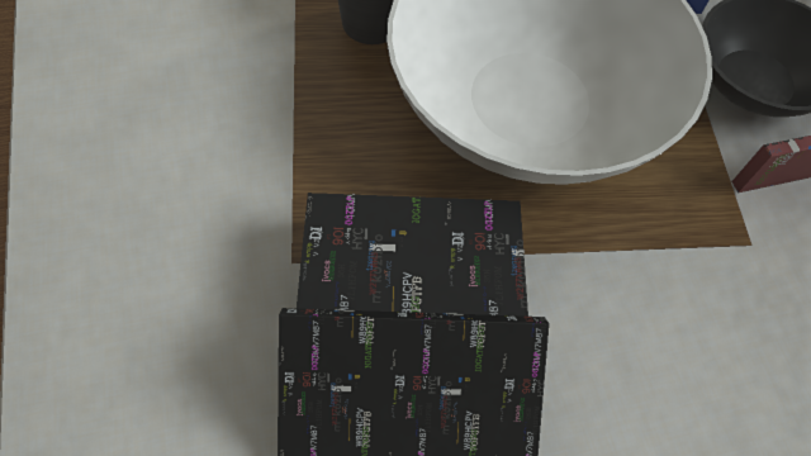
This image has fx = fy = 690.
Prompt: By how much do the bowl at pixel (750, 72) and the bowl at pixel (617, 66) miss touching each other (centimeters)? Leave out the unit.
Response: 2.2

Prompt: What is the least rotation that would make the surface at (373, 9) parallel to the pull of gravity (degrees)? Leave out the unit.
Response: 3

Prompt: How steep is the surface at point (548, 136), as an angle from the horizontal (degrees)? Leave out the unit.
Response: 0

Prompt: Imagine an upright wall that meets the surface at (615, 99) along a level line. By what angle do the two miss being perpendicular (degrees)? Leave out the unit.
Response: 31

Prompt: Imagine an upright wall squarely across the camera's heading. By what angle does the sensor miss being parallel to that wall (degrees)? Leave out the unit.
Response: 62

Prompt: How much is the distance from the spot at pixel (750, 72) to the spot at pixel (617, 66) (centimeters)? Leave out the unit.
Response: 10.0

